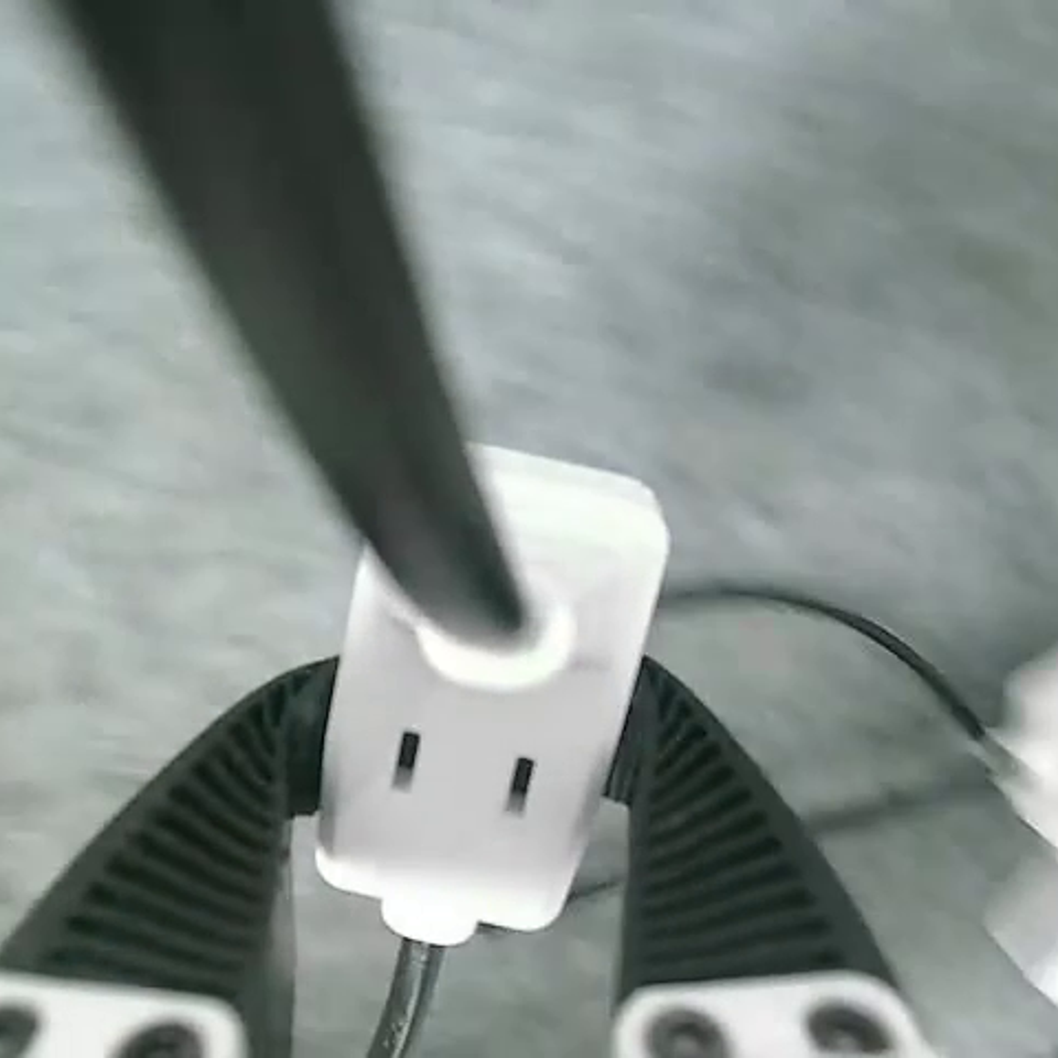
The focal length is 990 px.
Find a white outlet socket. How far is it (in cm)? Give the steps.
Position in the image: (472, 796)
Endpoints: (340, 662), (620, 732)
Span in the image = sqrt((620 - 340)**2 + (732 - 662)**2) = 289 px
Real span ~ 3.3 cm
Depth = focal length * real span / span in the image = 990 * 3.3 / 289 = 11.3 cm
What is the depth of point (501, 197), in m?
0.200
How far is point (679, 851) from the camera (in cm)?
9.5
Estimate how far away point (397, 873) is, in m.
0.117
